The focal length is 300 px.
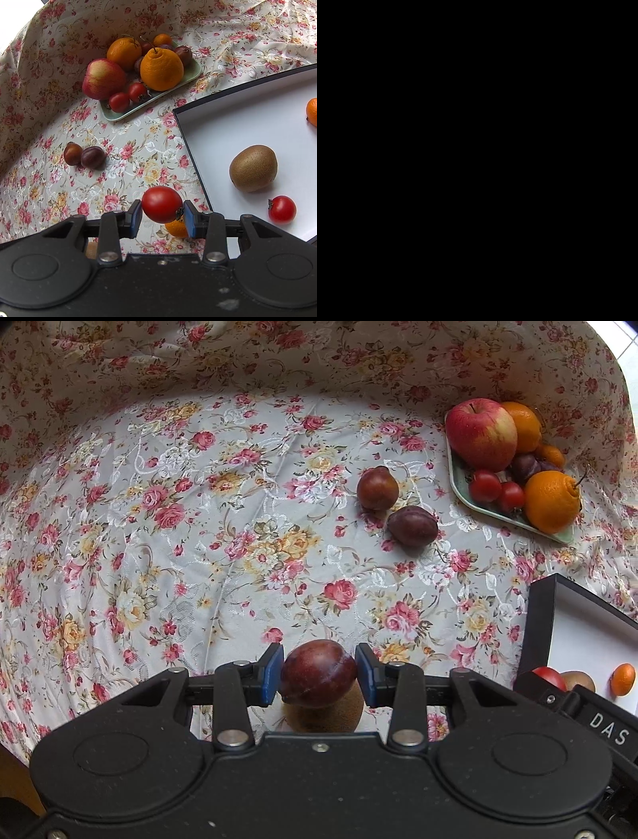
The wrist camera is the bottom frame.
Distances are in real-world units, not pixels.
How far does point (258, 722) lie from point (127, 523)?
0.682ft

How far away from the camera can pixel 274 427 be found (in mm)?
267

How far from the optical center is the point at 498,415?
8.19 inches

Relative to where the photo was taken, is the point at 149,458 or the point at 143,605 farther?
the point at 149,458

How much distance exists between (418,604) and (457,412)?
0.191m

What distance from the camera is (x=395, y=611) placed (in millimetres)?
230

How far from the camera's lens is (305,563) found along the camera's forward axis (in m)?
0.234

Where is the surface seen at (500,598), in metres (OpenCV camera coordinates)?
(0.165, 0.016, 0.241)

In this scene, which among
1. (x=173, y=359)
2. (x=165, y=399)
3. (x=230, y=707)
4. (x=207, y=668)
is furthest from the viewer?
(x=165, y=399)

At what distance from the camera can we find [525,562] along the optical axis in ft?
0.835

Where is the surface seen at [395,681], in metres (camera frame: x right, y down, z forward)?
(0.027, 0.036, 0.101)

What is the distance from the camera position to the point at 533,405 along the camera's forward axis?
24.9 centimetres

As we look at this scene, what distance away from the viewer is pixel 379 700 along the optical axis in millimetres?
99

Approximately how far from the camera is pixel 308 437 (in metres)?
0.267

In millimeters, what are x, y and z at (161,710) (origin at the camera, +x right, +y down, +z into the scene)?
(-43, 35, 65)

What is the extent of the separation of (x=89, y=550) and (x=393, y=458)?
0.310m

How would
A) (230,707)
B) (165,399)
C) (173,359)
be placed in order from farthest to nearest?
(165,399), (173,359), (230,707)

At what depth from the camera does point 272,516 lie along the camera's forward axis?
0.793 feet

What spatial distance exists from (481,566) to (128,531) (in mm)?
326

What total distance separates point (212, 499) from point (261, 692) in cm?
19.5

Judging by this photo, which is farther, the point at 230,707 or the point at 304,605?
the point at 304,605

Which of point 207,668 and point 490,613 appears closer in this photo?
point 207,668
